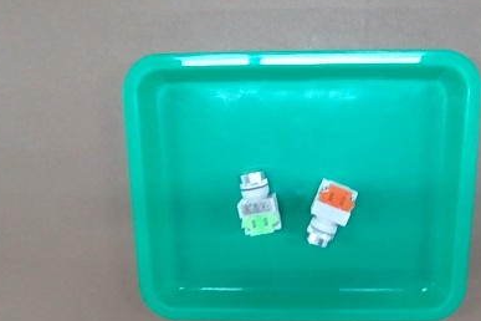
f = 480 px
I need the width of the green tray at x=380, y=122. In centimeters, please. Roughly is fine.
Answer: 33 cm.
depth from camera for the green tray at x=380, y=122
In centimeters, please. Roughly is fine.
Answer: 48 cm.
